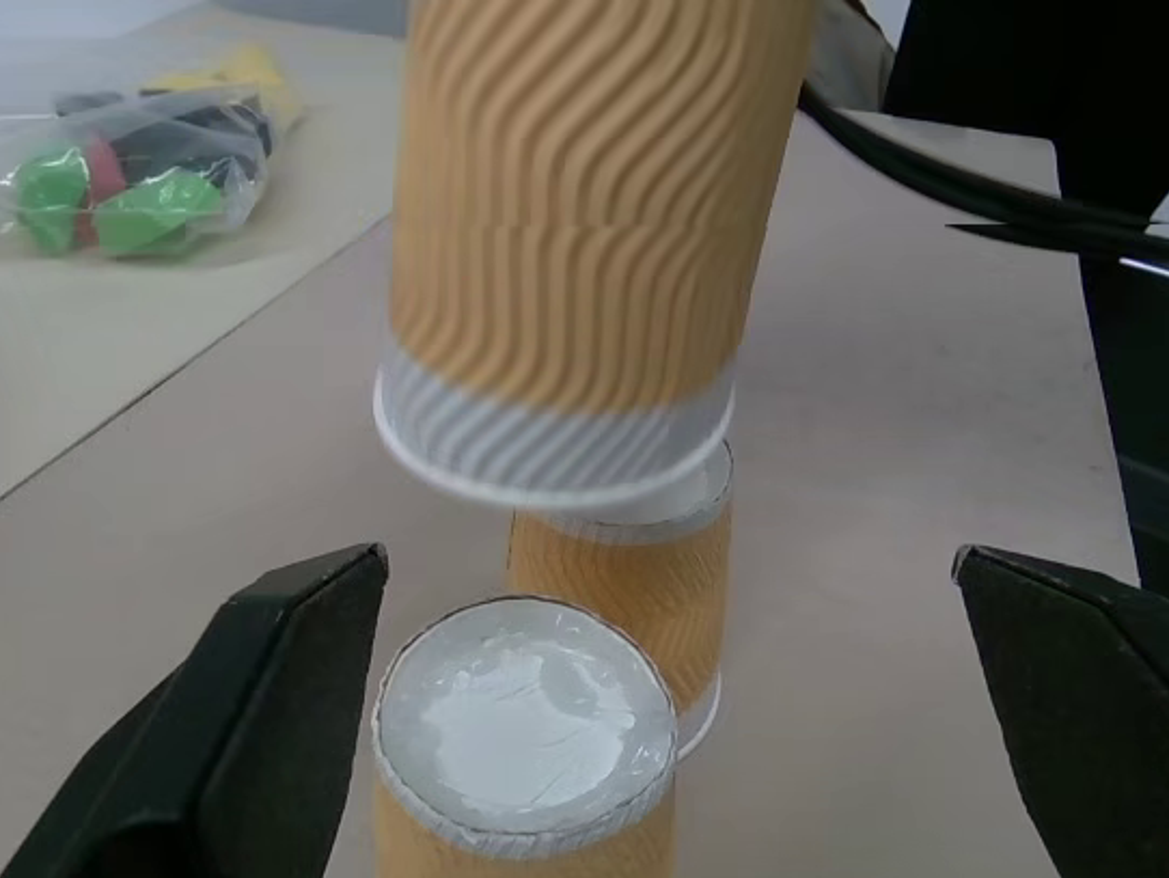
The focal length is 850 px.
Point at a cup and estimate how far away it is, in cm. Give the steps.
Position in the image: (525, 721)
Edges: (376, 813), (671, 813)
Size in the image = 671 - 376 = 295 px
Actual size: about 4.9 cm
Distance from the camera = focal length * actual size / size in the image = 850 * 4.9 / 295 = 14.1 cm
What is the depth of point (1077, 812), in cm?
7.8
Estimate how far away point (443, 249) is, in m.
0.125
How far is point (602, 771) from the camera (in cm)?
13.2
